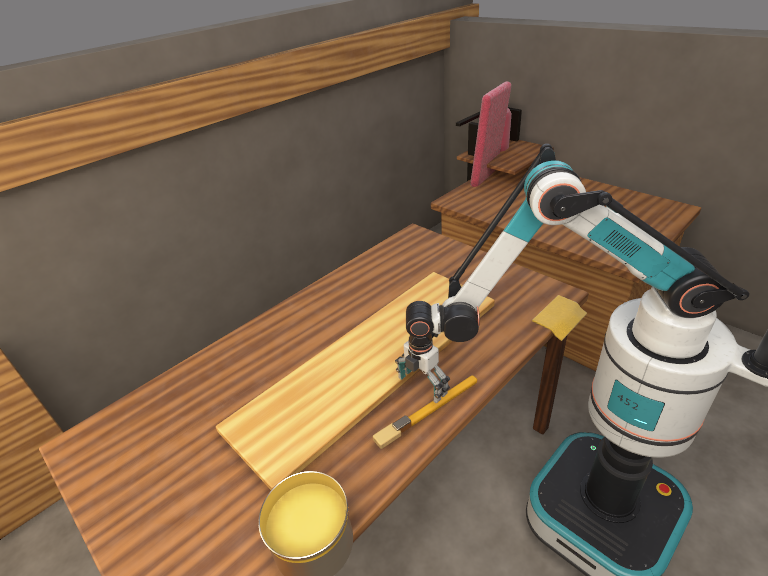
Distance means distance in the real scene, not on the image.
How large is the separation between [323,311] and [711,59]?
2035 millimetres

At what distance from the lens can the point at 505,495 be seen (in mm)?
1945

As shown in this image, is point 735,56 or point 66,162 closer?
point 66,162

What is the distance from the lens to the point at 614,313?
130.8 centimetres

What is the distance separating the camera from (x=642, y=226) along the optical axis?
3.074 feet

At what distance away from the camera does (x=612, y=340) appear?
1.253 m

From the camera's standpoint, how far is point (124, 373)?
7.590 ft

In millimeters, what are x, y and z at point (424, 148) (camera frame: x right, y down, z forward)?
(278, -958, 3287)

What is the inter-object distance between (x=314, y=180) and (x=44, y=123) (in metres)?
1.299

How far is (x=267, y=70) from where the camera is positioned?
220.0 centimetres

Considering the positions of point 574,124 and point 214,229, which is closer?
point 214,229

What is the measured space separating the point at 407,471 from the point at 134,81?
177.2cm

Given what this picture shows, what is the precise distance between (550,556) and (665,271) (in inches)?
48.60

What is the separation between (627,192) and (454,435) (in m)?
1.886

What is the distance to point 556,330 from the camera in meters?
1.572

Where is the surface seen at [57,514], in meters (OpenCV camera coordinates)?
(-1.387, 0.962, 2.033)

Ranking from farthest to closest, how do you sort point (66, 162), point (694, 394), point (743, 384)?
point (743, 384)
point (66, 162)
point (694, 394)

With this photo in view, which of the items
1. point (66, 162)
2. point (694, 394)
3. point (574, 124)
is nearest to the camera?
point (694, 394)

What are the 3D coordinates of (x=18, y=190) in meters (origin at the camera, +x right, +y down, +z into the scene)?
(-1.329, -0.355, 1.740)

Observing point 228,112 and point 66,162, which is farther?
point 228,112

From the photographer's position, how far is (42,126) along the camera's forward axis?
1679 mm

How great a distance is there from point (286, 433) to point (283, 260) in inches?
63.10

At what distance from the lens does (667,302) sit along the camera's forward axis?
1.090m
